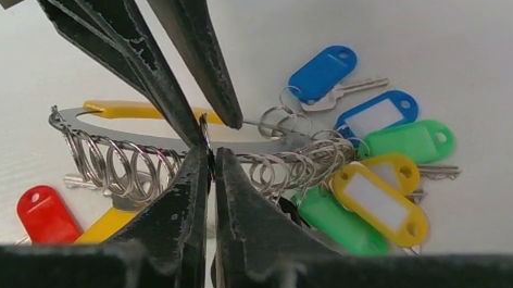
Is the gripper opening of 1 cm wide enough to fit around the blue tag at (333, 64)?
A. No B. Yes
A
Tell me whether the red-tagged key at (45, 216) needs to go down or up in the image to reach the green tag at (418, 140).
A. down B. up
B
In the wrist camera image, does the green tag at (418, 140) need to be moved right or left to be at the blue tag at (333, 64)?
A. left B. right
A
